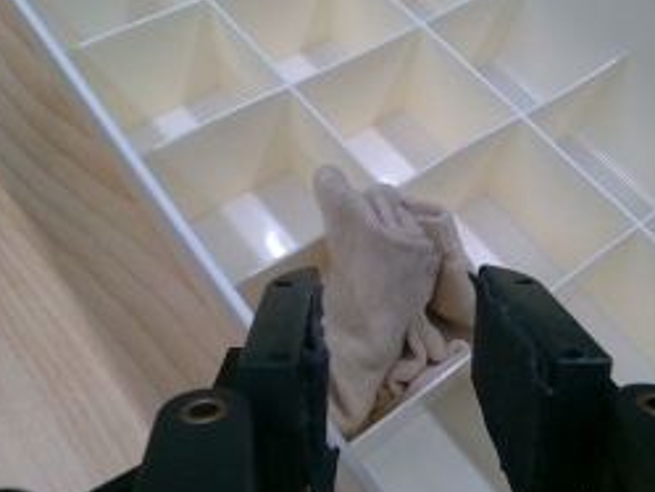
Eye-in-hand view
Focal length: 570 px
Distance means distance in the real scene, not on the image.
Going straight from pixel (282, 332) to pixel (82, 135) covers 0.210 meters.
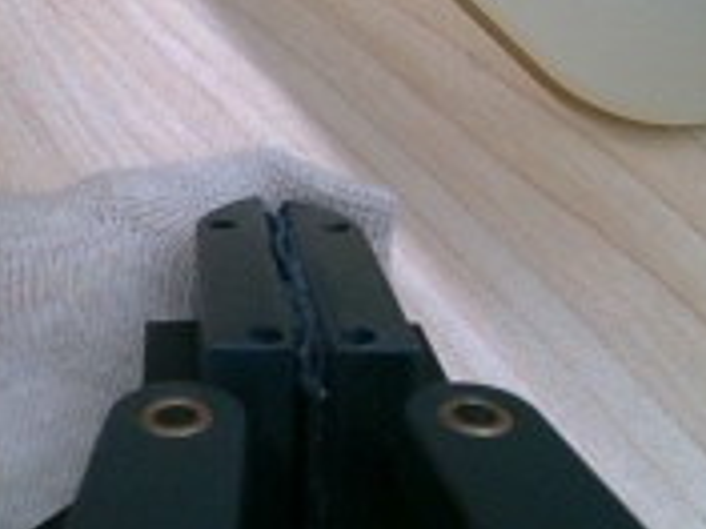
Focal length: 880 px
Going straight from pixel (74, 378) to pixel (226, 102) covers 0.067 meters.
